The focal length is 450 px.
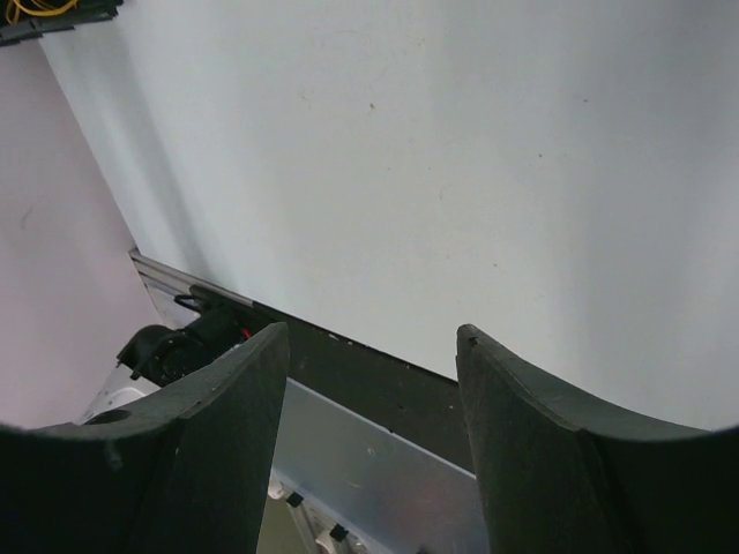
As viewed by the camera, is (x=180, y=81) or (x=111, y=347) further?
(x=111, y=347)

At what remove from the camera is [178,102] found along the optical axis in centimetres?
47.6

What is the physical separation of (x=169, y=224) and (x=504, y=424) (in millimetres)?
651

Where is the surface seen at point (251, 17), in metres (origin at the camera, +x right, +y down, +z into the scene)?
(-0.097, -0.207, 0.353)

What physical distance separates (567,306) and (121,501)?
0.977ft

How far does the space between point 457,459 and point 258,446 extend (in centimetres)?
41.5

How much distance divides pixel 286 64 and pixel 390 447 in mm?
440

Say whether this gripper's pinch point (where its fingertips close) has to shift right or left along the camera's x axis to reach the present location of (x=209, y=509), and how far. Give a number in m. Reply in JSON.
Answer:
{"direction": "left", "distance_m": 0.028}

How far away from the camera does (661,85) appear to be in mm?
212

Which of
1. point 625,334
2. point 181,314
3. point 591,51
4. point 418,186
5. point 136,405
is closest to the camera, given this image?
point 136,405

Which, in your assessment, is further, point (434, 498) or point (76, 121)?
point (76, 121)

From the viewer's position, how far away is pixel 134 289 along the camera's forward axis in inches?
33.40

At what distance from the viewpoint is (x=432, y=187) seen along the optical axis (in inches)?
12.84

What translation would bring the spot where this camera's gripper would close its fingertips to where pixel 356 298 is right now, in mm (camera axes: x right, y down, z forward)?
(-17, 2, 304)

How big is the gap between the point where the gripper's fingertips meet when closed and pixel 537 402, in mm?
74

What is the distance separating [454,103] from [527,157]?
5.7cm

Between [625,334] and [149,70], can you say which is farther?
[149,70]

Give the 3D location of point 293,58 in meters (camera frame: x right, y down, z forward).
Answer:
(-0.062, -0.171, 0.346)

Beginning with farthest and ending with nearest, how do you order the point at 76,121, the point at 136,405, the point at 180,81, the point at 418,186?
the point at 76,121 > the point at 180,81 > the point at 418,186 > the point at 136,405

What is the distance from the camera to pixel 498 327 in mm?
355

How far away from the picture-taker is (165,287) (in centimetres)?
79.6

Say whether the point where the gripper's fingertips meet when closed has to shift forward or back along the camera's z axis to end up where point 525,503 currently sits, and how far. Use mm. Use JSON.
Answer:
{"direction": "back", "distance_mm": 68}

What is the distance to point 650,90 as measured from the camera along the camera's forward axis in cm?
21.6

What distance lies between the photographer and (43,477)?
0.045 meters

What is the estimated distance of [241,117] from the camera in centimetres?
42.2

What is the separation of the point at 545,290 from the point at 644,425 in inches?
9.96

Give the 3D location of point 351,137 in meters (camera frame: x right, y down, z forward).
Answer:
(-0.018, -0.110, 0.350)
